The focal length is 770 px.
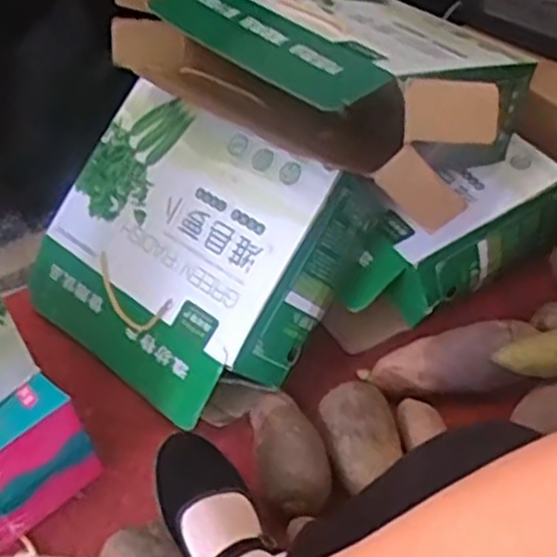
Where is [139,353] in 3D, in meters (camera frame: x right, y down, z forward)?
(-0.167, 0.091, 0.938)

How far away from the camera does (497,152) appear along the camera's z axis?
1.005 meters

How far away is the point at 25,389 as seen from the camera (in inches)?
31.87

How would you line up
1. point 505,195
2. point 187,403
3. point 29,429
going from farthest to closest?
point 505,195 > point 187,403 > point 29,429

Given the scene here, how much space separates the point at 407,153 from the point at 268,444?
34.0cm

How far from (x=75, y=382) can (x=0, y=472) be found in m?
0.230

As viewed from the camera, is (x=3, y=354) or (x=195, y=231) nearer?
(x=3, y=354)

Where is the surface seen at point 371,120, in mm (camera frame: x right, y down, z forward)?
(96, -161, 791)

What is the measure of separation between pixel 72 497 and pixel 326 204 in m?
0.429

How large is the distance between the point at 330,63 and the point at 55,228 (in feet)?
1.488

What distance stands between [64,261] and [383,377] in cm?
44.7

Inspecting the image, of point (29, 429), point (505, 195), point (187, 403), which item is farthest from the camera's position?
point (505, 195)

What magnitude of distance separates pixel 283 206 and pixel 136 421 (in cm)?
31.5

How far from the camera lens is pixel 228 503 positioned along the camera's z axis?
0.719m

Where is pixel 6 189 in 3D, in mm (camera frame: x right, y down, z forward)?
(-384, -126, 1126)

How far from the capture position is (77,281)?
3.328 ft

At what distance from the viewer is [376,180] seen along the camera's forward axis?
832 millimetres

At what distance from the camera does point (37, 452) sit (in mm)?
785

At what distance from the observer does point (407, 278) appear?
937 millimetres

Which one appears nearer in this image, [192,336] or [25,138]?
[192,336]

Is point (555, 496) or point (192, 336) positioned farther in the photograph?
point (192, 336)

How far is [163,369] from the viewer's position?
0.917 metres

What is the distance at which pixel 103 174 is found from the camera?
1.040 metres
